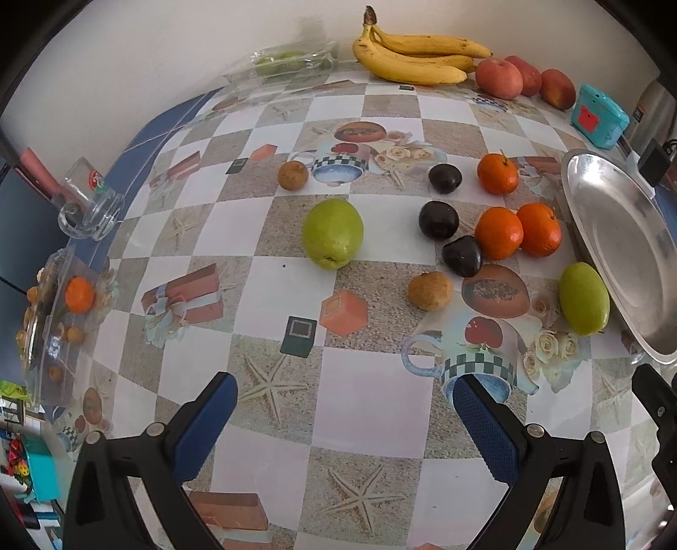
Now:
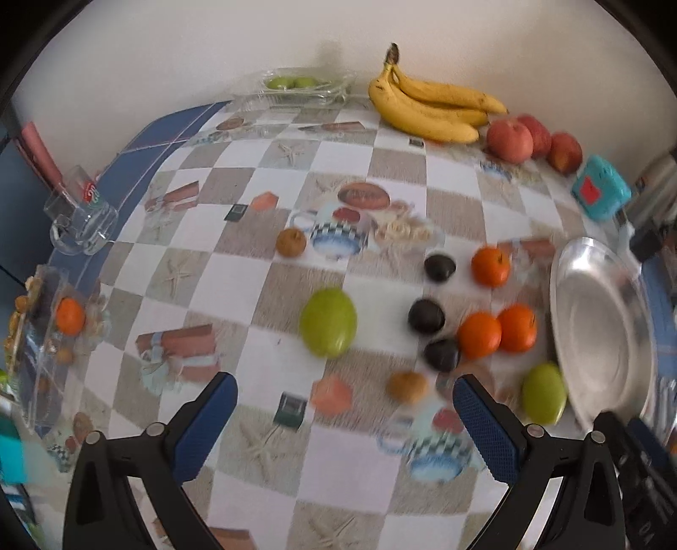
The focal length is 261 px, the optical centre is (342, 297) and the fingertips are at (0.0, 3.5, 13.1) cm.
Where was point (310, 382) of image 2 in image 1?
[319, 302]
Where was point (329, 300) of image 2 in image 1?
[330, 206]
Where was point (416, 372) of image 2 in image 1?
[437, 273]
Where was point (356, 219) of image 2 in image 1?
[355, 150]
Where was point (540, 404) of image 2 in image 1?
[583, 306]
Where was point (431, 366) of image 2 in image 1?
[453, 271]
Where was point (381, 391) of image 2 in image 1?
[400, 302]
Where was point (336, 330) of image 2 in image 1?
[338, 229]
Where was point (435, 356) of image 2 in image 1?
[455, 256]
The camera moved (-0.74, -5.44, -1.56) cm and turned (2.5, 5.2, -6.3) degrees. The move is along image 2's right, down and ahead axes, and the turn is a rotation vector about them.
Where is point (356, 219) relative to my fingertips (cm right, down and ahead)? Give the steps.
Match in image 1: (355, 150)
Lens distortion: too large to triangulate
Depth ≈ 24.2 cm
Right of the camera ≈ 1.3 cm
Down from the camera ≈ -7.5 cm
From the fingertips = (right, down, depth) - fingertips = (1.3, -7.5, 24.2) - (0.0, 3.5, 13.1) = (1.3, -11.0, 11.1) cm
Would closing now pinch that exact spot? no
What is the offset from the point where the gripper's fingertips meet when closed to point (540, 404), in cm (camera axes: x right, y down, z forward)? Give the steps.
Match in image 1: (583, 306)
Lens distortion: too large to triangulate
Depth ≈ 14.2 cm
Right of the camera ≈ 14.9 cm
Down from the camera ≈ 8.0 cm
From the fingertips = (right, down, depth) - fingertips = (14.9, 8.0, 14.2) - (0.0, 3.5, 13.1) = (14.9, 4.5, 1.1) cm
Would closing now pinch that exact spot? no
